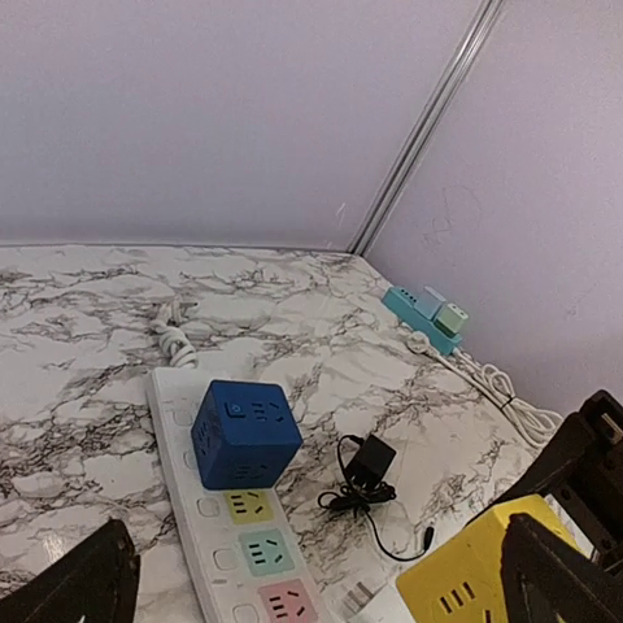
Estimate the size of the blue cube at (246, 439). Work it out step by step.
Actual size ≈ 7.9 cm
Endpoints: (243, 382), (249, 487)
Size in pixels = √((249 − 243)² + (487 − 382)²) = 105 px
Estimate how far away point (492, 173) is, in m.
0.770
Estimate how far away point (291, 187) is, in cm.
74.4
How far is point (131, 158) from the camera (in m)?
0.523
